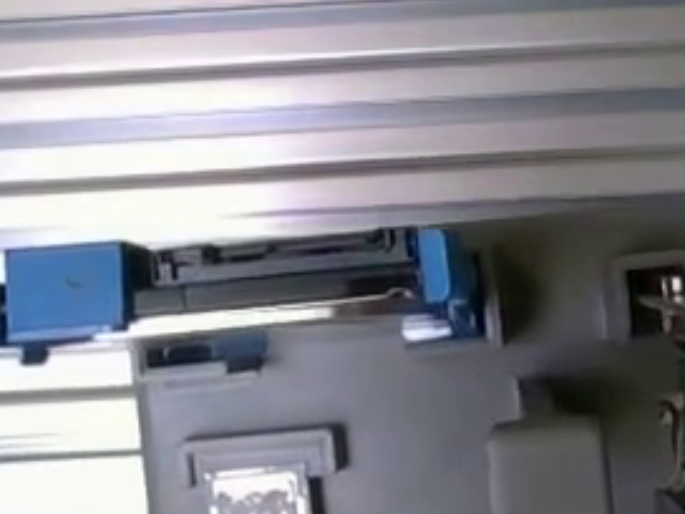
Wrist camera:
camera proximity the surface at [23, 147] vs the surface at [615, 280]: the surface at [615, 280]
the surface at [210, 419] vs the surface at [525, 507] farther: the surface at [210, 419]
camera depth of the surface at [368, 386]: 37.1 cm
point-to-point distance the surface at [615, 280]–the surface at [633, 197]: 5.1 cm
the surface at [633, 197] depth value: 36.5 cm
the surface at [386, 159] distance to camera: 38.2 cm
